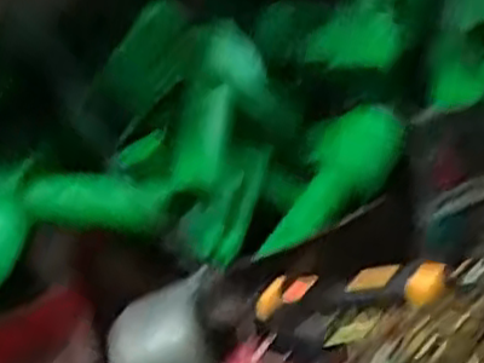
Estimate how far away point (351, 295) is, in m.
0.45
